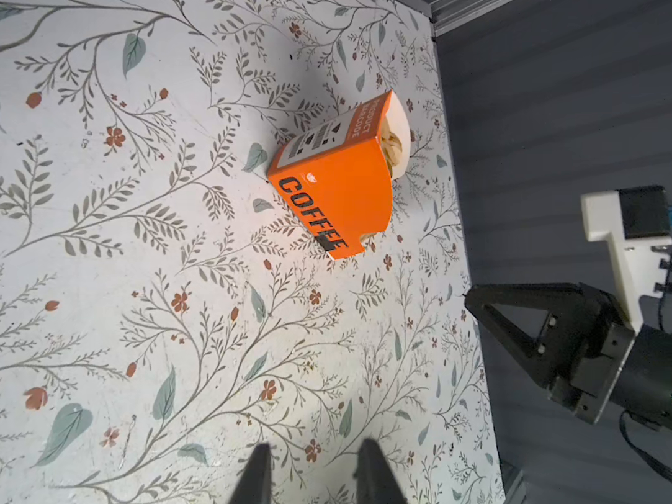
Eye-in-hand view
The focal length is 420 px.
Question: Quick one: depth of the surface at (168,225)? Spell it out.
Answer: Twenty-nine centimetres.

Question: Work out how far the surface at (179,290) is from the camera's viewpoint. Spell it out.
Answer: Thirty centimetres.

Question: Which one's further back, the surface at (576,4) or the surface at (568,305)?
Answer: The surface at (576,4).

